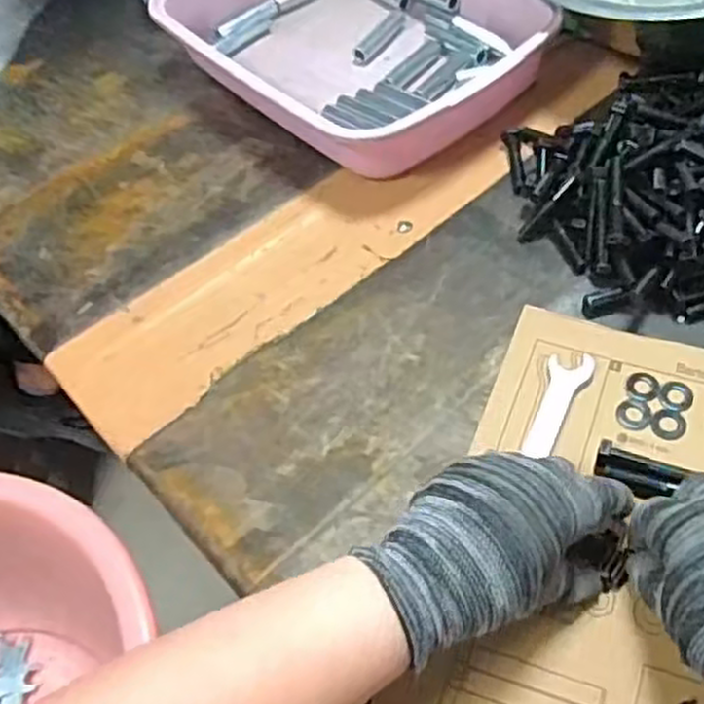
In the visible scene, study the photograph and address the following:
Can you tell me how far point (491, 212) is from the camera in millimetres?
567

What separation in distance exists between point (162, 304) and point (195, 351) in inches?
2.22

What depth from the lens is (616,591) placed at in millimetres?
370

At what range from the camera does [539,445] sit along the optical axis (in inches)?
16.68

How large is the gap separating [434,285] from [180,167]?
0.258 metres

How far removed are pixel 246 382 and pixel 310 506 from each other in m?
0.101

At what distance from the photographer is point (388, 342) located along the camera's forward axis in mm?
508

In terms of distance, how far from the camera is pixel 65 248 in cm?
62.7

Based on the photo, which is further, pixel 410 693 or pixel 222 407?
pixel 222 407

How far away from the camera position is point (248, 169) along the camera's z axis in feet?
2.130

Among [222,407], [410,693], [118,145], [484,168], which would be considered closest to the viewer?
[410,693]

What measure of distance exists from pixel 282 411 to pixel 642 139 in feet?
1.001

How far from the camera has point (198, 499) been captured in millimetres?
466

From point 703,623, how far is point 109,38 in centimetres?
77.0

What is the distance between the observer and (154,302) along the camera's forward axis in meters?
0.572

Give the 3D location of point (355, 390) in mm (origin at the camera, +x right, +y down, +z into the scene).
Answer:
(6, 25, 492)

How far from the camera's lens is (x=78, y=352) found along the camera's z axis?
1.825 feet

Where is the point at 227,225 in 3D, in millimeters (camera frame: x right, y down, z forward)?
(-89, -95, 610)

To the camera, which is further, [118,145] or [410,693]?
[118,145]

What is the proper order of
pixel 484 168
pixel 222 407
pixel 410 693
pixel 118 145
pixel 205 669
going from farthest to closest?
pixel 118 145 > pixel 484 168 > pixel 222 407 > pixel 410 693 > pixel 205 669

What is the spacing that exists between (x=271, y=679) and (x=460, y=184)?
1.341 ft

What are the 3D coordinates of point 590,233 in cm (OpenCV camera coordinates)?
(16.2, -7.9, 50.4)
